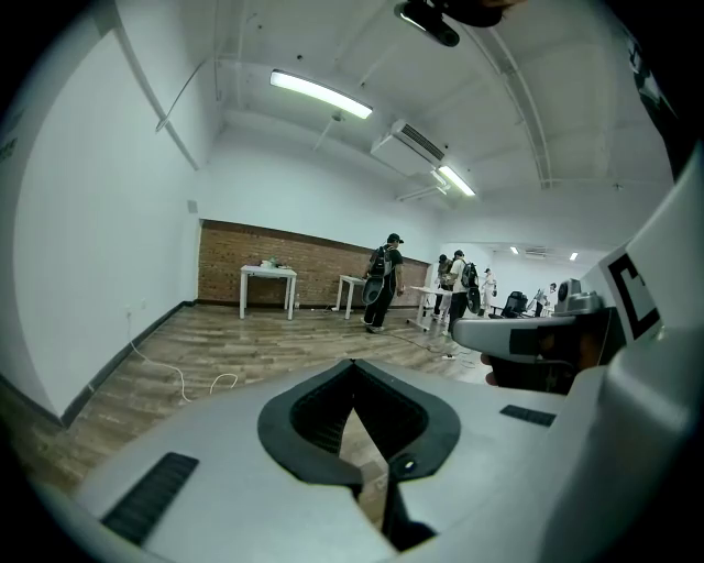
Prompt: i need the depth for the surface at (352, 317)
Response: 3.01 m

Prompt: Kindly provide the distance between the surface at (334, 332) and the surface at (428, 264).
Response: 3.52 m

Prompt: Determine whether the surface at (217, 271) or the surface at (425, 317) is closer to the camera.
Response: the surface at (217, 271)

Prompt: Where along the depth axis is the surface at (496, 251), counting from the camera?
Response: 3.88 m

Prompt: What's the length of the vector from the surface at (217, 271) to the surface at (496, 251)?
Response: 6.73 m

